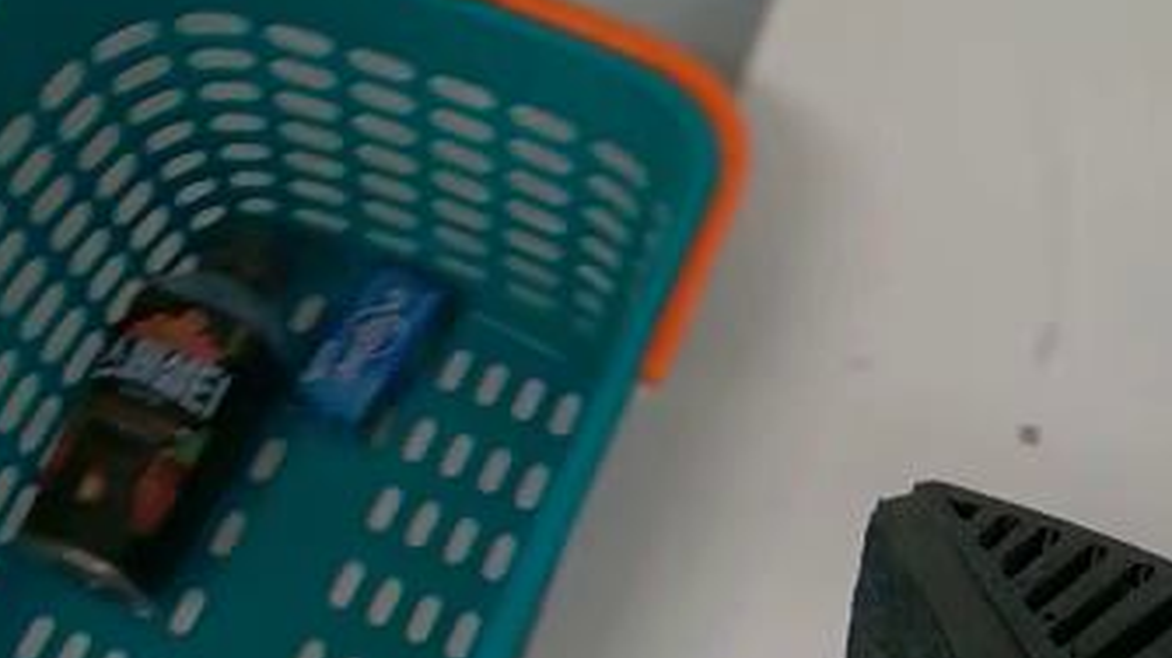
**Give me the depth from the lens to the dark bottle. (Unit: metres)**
Maybe 0.545 m.

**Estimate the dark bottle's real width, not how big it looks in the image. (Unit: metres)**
I'd put it at 0.071 m.

